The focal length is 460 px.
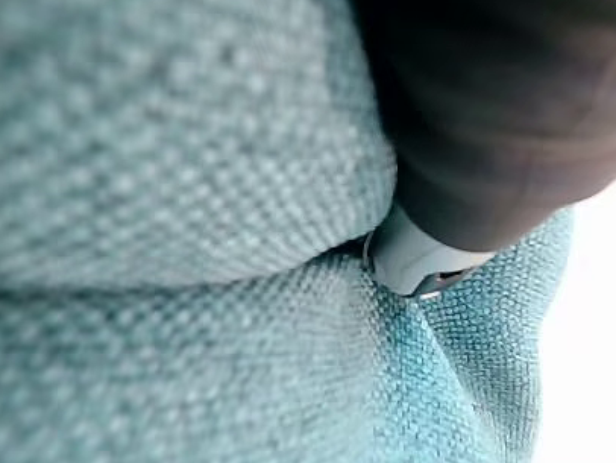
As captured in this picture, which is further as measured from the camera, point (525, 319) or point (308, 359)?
point (525, 319)

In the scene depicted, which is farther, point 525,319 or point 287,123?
point 525,319

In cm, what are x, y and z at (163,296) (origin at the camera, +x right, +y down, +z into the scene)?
(-2.1, 0.9, 7.0)

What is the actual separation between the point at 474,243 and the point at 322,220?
0.087ft

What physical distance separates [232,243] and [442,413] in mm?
60

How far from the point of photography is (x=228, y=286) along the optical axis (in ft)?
0.244

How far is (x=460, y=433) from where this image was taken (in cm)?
9.4

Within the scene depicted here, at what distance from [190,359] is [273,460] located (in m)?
0.023

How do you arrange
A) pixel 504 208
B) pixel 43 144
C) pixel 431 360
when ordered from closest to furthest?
pixel 43 144 < pixel 504 208 < pixel 431 360

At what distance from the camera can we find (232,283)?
0.075m

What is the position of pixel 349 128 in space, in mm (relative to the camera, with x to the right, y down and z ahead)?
(6, -15, 67)

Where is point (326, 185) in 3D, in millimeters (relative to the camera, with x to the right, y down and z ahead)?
(3, -7, 69)

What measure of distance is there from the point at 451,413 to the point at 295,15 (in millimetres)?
81

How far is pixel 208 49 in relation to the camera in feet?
0.167

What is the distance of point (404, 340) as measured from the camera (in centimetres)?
9.3

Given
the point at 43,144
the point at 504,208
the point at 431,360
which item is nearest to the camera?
the point at 43,144

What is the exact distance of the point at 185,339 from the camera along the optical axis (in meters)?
0.069

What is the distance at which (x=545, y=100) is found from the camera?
0.058 m

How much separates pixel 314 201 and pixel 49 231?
3.3 cm

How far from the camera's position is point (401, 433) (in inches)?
3.53

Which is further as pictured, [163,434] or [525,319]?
[525,319]

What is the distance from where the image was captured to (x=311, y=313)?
8.2cm
